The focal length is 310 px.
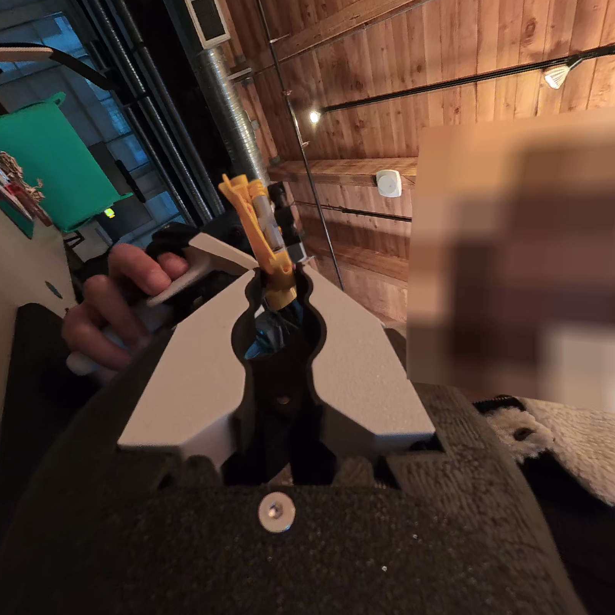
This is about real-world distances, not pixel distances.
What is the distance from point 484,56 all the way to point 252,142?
2.35 meters

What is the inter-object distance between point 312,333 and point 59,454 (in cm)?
7.4

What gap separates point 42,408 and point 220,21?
3922 millimetres

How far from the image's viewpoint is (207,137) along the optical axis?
473.6 cm

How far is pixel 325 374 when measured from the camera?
0.08 meters

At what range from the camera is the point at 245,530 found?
48 mm

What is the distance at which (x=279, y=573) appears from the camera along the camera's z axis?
1.74 inches

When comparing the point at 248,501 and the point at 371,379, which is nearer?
the point at 248,501

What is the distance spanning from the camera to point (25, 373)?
0.696 feet

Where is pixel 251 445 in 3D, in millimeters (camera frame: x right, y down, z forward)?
(-66, 158, 354)

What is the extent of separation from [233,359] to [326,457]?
0.25 metres

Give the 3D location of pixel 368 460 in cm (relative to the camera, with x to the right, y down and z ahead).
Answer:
(1.1, 3.0, 6.3)

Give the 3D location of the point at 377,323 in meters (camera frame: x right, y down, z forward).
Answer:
(0.021, 0.005, 0.100)

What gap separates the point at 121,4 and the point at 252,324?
6127 mm

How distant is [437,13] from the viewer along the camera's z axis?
7.128ft

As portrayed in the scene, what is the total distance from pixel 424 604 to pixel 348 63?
3639mm

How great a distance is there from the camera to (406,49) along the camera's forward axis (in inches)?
96.31

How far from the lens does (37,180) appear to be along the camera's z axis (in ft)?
3.30

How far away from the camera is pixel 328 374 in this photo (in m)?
0.08

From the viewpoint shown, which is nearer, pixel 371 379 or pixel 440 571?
pixel 440 571
